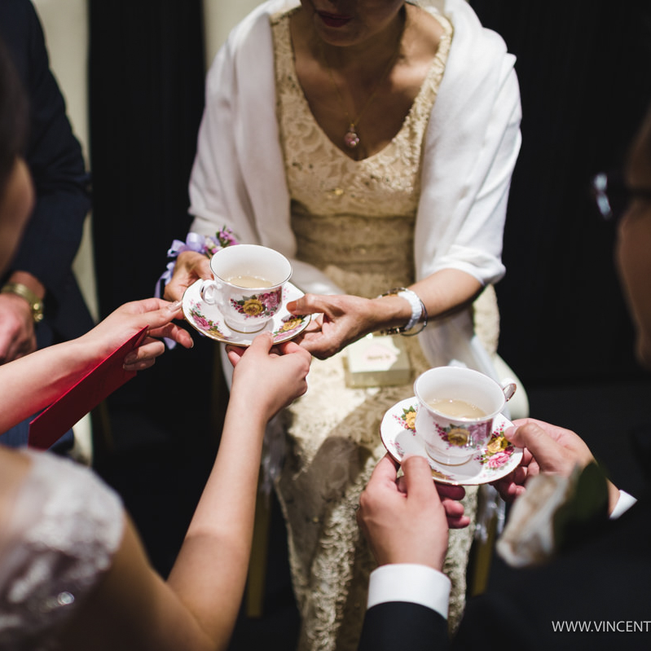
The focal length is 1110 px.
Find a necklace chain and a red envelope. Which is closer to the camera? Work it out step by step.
Necklace chain: at (353, 123), depth ≈ 144.5 cm
Red envelope: at (82, 396), depth ≈ 108.2 cm
Compare the depths: 108.2 < 144.5
Answer: red envelope
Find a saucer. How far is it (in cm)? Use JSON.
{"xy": [442, 472], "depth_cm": 108.6}
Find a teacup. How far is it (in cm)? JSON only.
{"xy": [458, 411], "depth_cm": 111.7}
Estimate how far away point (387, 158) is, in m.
1.42
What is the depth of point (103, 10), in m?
1.65
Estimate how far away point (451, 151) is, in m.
1.39
